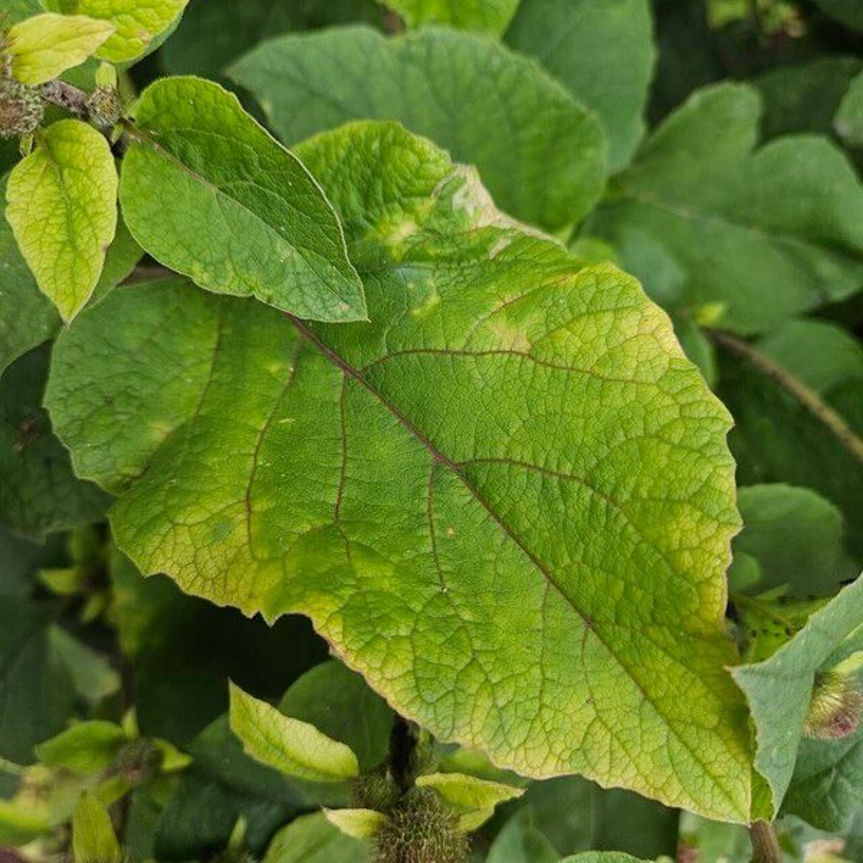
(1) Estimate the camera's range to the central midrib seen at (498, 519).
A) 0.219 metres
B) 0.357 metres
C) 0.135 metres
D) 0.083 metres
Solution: B) 0.357 metres
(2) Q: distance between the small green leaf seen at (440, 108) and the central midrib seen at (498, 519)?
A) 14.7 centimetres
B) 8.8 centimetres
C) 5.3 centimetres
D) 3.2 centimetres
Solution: A) 14.7 centimetres
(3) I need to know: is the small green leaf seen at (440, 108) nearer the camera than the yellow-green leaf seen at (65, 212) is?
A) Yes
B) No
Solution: B) No
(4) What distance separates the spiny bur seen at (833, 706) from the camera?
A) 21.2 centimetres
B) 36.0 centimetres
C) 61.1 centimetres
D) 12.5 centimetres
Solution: B) 36.0 centimetres
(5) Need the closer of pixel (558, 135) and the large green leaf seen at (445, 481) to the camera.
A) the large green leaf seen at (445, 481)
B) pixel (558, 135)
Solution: A) the large green leaf seen at (445, 481)
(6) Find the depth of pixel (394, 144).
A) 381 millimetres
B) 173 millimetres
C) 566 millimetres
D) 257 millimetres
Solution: A) 381 millimetres
